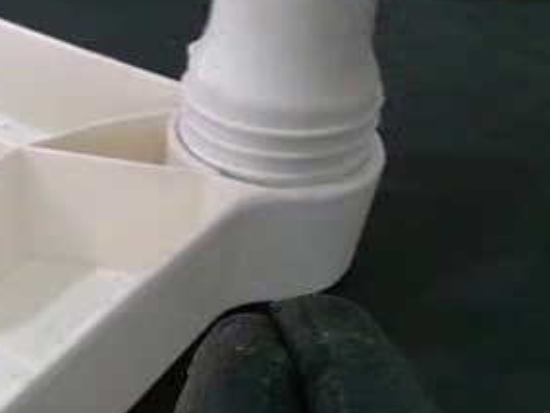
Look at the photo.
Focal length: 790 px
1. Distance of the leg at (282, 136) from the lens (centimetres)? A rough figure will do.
19
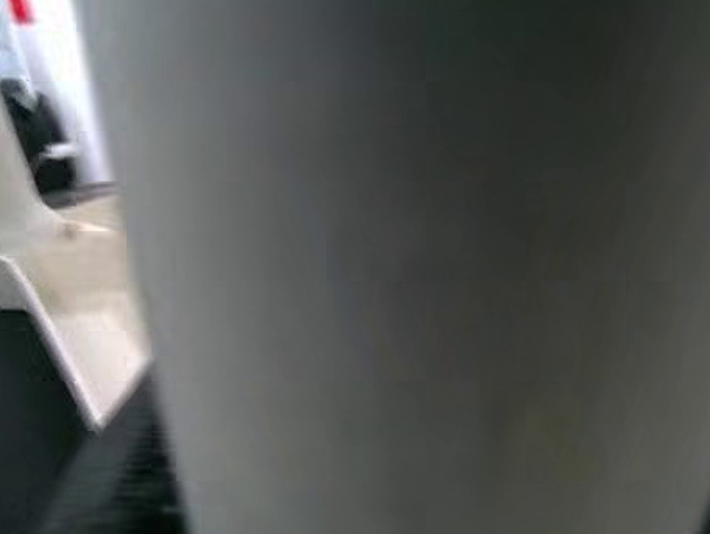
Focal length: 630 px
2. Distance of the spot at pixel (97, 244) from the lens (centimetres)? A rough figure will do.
37
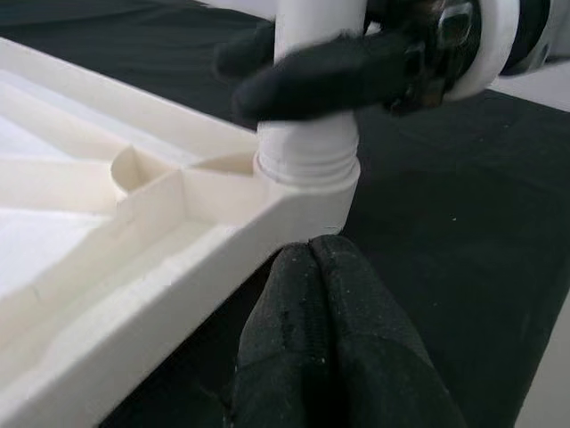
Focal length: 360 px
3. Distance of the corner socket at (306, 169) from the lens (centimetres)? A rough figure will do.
18
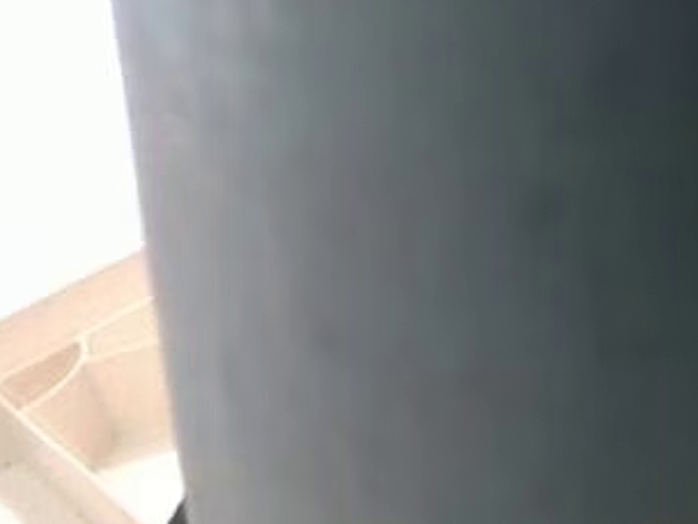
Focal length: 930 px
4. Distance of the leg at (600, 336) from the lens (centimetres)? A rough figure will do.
5
